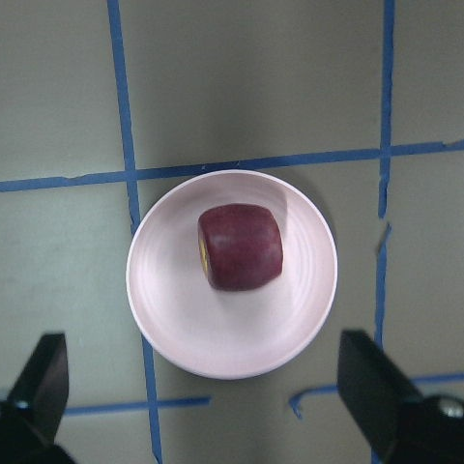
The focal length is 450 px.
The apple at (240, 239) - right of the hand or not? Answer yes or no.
yes
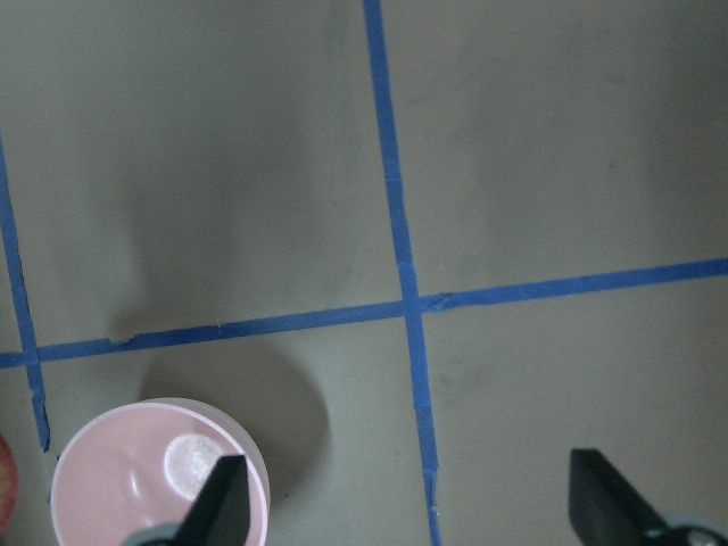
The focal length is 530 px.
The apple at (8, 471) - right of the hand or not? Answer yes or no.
no
